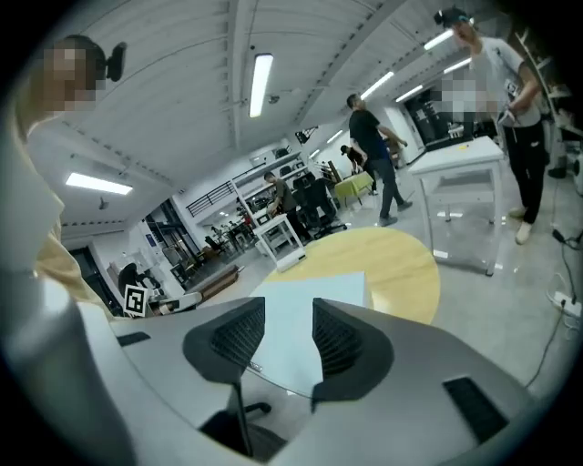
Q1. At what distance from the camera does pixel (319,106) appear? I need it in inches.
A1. I'd say 115.4 in.

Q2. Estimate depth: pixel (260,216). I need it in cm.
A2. 245.8 cm.

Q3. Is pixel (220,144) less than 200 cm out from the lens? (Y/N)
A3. N

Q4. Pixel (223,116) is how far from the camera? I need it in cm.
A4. Somewhere near 195.6 cm.

